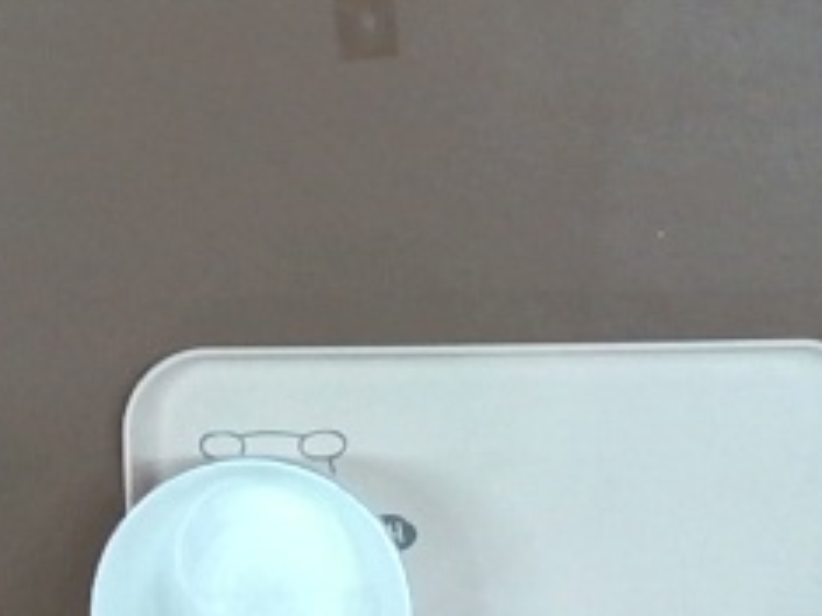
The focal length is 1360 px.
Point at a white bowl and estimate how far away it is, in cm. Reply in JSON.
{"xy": [253, 603], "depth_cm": 54.4}
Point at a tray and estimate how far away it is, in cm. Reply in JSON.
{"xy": [634, 526], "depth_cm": 55.6}
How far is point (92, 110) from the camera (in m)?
0.54
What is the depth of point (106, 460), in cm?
55.6
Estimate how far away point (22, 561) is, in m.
0.56
